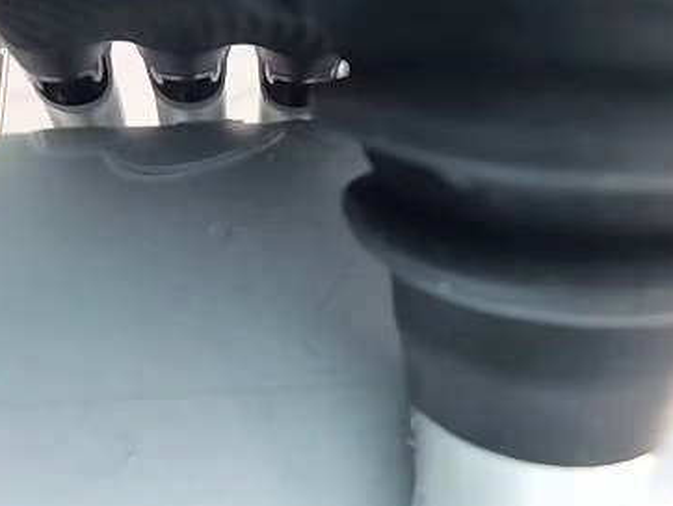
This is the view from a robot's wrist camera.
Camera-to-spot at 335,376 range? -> 7.7 centimetres
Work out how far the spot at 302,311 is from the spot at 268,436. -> 1.8 centimetres
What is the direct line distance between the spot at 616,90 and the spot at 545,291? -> 1.8 centimetres
